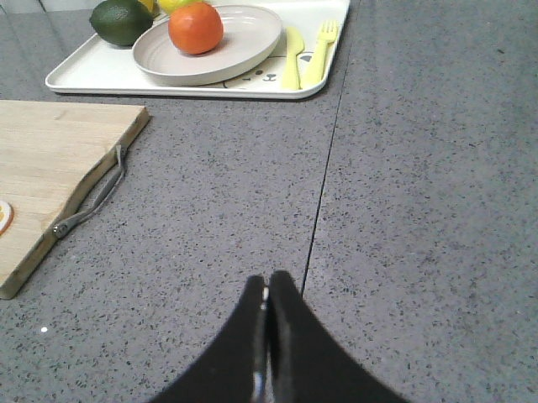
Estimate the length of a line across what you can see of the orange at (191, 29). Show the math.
Physical size ≈ 6.8 cm
Edges: (170, 37), (220, 20)
Size in the image = √((220 - 170)² + (37 - 20)²) = 53 px
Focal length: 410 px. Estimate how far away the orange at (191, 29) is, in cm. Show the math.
Depth = focal length · physical size / size in the image = 410 · 6.8 / 53 = 52.6 cm
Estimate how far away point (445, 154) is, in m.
0.368
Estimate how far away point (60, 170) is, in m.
0.401
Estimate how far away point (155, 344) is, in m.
0.278
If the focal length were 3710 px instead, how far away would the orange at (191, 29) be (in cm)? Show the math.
Depth = focal length · physical size / size in the image = 3710 · 6.8 / 53 = 476.0 cm
